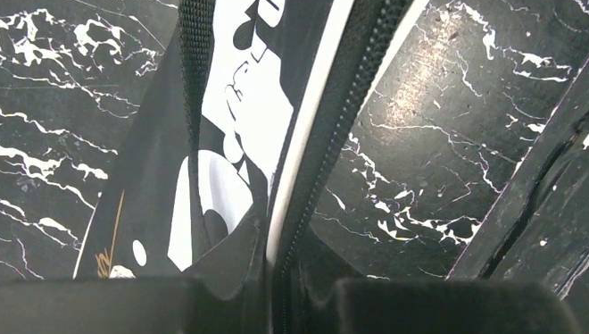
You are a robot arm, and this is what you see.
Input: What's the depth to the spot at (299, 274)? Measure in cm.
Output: 8.1 centimeters
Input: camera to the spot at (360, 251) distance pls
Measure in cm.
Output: 36.2 centimeters
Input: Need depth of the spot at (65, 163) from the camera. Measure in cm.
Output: 34.9 centimeters
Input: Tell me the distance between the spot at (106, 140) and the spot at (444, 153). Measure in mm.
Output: 299 millimeters
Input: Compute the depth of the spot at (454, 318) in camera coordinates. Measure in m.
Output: 0.032 meters
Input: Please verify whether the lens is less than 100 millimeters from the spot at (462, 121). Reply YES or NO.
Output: NO
